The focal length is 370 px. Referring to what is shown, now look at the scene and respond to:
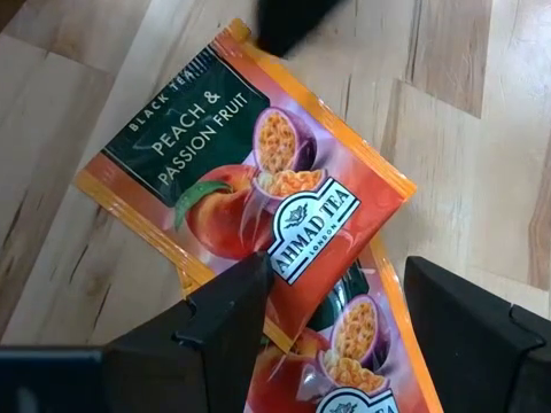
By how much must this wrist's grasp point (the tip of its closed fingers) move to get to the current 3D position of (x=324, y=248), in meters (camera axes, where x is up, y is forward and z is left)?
(0.008, 0.002, 0.005)

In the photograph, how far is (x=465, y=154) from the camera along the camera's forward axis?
144mm

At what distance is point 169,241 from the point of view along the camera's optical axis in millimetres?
107

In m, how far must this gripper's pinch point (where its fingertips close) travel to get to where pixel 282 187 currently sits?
0.03

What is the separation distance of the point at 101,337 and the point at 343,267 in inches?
2.68

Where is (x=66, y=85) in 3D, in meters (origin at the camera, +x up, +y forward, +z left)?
(0.034, 0.108, 0.058)

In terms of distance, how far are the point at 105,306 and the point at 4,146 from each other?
49mm

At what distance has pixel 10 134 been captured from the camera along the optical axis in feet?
0.34

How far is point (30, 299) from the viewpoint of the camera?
0.320 feet

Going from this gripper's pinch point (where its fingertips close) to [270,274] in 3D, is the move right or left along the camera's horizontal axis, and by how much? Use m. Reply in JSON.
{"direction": "left", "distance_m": 0.021}

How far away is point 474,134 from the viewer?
0.15 m

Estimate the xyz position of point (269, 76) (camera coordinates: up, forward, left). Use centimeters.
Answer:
(4.0, 11.4, 0.2)

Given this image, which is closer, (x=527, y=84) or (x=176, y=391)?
(x=176, y=391)

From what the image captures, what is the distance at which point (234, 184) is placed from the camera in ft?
0.36

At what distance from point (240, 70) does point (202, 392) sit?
0.09 m

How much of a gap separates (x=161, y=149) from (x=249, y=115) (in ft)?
0.09

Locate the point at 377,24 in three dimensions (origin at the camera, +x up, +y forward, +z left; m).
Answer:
(0.071, 0.143, -0.040)

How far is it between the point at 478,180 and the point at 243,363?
0.12m

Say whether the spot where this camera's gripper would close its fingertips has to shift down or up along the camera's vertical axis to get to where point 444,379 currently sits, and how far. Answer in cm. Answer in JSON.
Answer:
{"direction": "down", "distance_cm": 1.9}

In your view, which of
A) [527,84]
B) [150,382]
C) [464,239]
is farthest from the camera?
[527,84]

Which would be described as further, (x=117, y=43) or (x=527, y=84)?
(x=527, y=84)

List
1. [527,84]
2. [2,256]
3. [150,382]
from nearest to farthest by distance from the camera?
[150,382], [2,256], [527,84]

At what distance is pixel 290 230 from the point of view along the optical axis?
0.360 ft

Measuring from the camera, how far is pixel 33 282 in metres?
0.10

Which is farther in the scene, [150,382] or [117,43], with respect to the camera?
[117,43]

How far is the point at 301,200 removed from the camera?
0.11m

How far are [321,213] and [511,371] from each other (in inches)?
2.51
